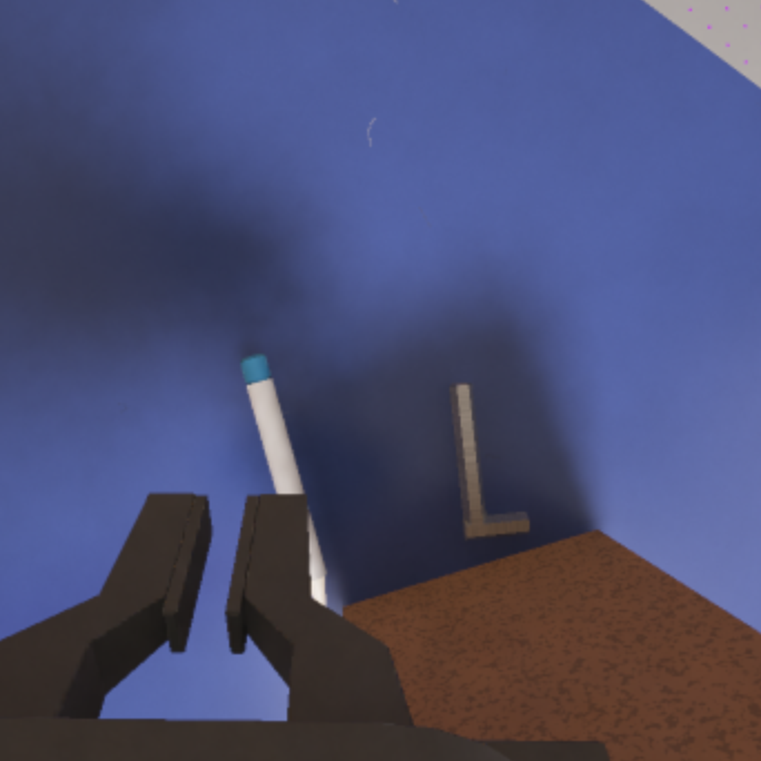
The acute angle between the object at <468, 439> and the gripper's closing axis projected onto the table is 83 degrees.
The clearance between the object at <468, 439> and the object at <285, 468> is 4.8 centimeters.
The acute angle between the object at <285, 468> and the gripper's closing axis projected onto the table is 74 degrees.
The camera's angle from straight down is 4 degrees.
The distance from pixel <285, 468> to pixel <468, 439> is 6.1 centimeters.
